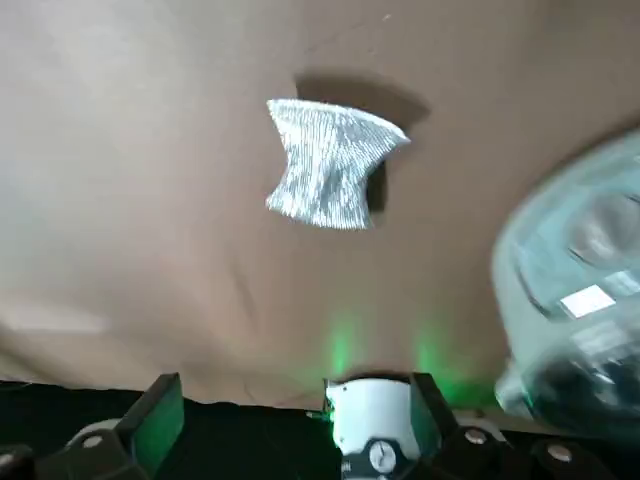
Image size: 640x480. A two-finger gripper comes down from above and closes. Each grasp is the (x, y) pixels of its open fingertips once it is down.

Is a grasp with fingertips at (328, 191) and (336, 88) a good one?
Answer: No

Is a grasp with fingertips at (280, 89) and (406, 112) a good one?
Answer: No

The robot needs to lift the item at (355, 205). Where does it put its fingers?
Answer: [[275, 151], [384, 171]]

